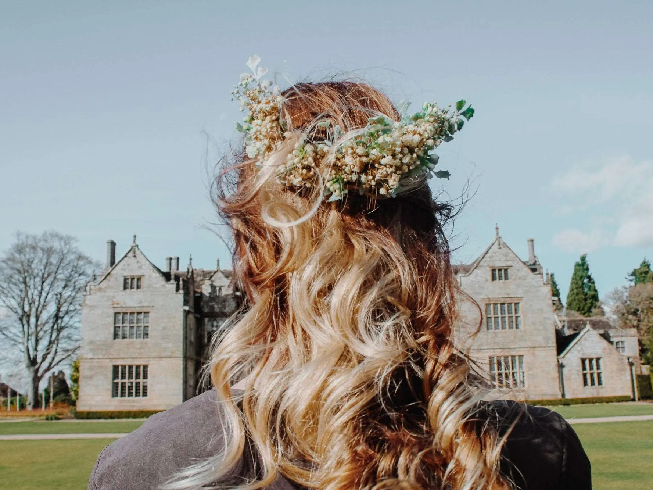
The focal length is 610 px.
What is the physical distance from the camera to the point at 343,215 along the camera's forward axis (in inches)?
52.4

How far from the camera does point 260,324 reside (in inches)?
50.3

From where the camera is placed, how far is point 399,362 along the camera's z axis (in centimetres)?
119

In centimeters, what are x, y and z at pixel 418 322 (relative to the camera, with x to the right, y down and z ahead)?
(20, 16, 129)

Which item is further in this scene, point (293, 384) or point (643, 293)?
point (643, 293)

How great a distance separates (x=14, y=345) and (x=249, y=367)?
37.5 metres

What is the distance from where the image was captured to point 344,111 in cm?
138

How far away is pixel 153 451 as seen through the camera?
3.59 ft

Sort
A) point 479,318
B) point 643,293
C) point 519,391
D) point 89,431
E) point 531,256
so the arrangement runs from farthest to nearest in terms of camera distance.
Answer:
point 643,293 → point 531,256 → point 89,431 → point 479,318 → point 519,391

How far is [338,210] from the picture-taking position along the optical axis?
134 cm

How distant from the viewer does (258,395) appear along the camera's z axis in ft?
3.84

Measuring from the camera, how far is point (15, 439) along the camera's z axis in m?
15.3

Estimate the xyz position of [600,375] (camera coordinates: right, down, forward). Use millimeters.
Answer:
(12962, 6158, 28888)

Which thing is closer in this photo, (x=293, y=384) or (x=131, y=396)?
(x=293, y=384)

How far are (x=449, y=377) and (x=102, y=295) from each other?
3003cm

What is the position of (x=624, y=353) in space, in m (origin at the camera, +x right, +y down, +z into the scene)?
(18.30, 6.67, 37.43)

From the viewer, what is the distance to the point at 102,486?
1.09 m

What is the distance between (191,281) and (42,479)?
75.3ft

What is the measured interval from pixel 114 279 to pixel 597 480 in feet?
84.0

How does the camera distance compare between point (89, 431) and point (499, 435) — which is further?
point (89, 431)

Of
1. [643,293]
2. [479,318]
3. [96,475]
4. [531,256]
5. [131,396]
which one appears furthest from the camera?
[643,293]

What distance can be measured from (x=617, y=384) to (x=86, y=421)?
930 inches

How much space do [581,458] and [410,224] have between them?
0.60 m
